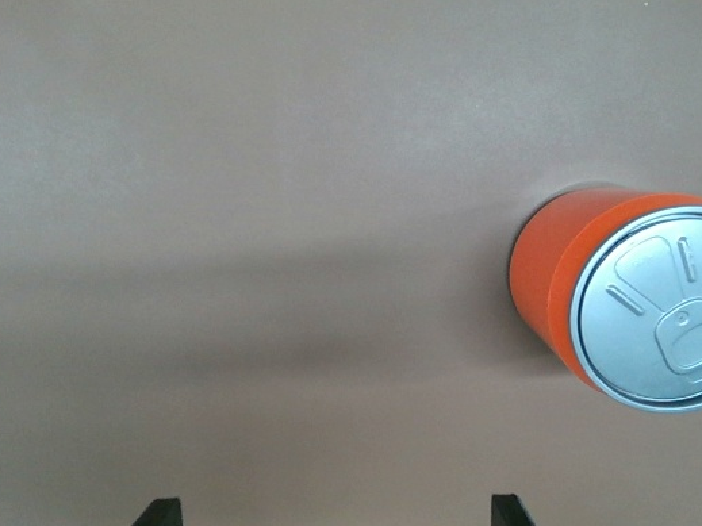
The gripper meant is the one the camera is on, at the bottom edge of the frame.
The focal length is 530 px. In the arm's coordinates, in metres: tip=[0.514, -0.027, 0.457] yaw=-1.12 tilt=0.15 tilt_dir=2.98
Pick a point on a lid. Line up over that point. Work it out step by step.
Lid: at (681, 317)
Where the gripper would land: (394, 269)
Error right in the picture ≈ 0.229 m
Error up in the picture ≈ -0.003 m
Picture right, in the arm's axes = (cos(yaw), sin(yaw)) = (cos(-1.12), sin(-1.12)) = (0.436, -0.900)
Picture up, in the arm's axes = (-sin(yaw), cos(yaw)) = (0.900, 0.436)
Move = error right × picture right + error up × picture up = 0.229 × (0.436, -0.900) + (-0.003) × (0.900, 0.436) = (0.097, -0.207) m
New position = tip + move = (0.514, -0.027) + (0.097, -0.207) = (0.611, -0.234) m
Length of the move = √(0.097² + (-0.207)²) = 0.229 m
Lined up before the move (within 0.02 m)? 0.229 ≥ 0.02, so no
